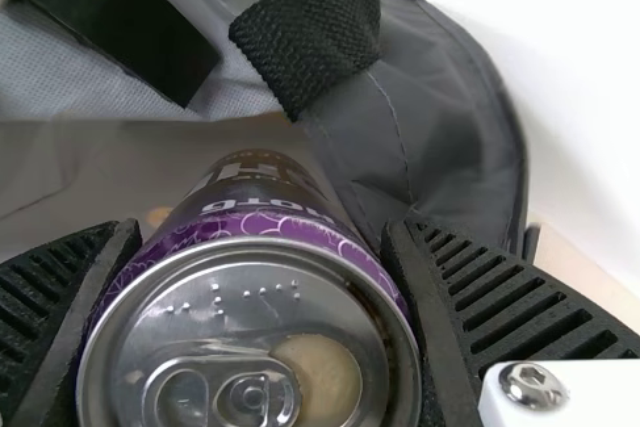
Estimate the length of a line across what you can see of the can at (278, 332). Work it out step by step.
Actual size ≈ 5.0 cm
Edge pixels: (90, 334), (410, 331)
Size in the image = √((410 - 90)² + (334 - 331)²) = 320 px
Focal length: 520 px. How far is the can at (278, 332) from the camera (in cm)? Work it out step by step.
Depth = focal length × actual size / size in the image = 520 × 5.0 / 320 = 8.1 cm
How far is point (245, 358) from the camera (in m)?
0.079
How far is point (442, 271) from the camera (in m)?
0.097
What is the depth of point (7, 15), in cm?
15.2
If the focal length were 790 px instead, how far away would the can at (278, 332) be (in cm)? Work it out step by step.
Depth = focal length × actual size / size in the image = 790 × 5.0 / 320 = 12.3 cm
